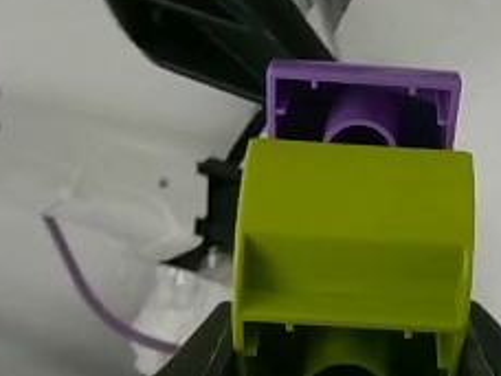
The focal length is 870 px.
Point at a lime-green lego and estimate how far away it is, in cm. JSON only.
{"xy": [357, 236], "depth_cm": 11.5}
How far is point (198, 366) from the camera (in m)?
0.108
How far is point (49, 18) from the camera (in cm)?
90.3
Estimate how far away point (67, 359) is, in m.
1.354
